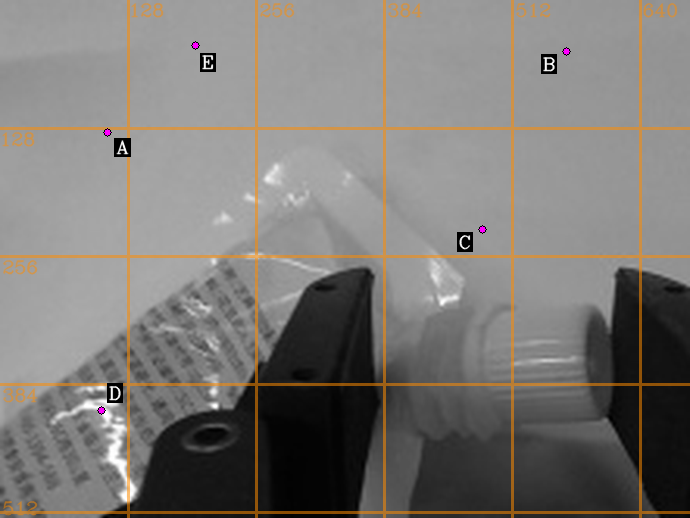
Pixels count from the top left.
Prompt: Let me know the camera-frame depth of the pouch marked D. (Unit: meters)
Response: Close to 0.141 m.

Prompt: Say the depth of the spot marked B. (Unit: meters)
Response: Its depth is about 0.184 m.

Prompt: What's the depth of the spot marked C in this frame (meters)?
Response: About 0.156 m.

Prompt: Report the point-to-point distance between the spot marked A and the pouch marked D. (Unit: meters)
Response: Approximately 0.110 m.

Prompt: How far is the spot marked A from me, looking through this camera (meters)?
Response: Around 0.224 m.

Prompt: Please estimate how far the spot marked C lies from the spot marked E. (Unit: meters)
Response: Around 0.134 m.

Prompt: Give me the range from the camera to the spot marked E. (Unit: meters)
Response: The camera is 0.241 m from the spot marked E.

